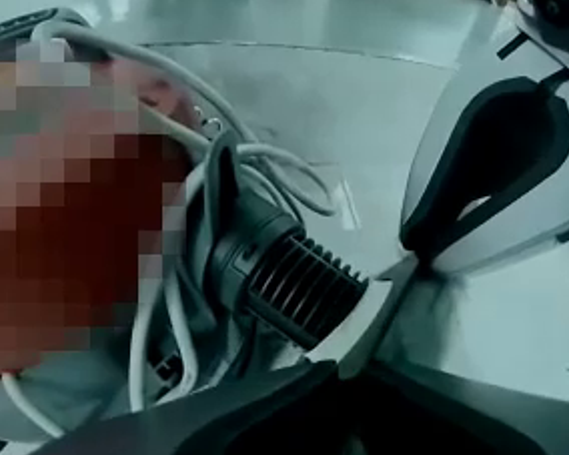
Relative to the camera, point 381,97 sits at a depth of 47 cm.
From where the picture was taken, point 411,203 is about 14 cm away.
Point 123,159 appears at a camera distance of 13 cm.
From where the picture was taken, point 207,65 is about 48 cm away.
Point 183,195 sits 15 cm from the camera.
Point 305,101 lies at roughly 43 cm from the camera.
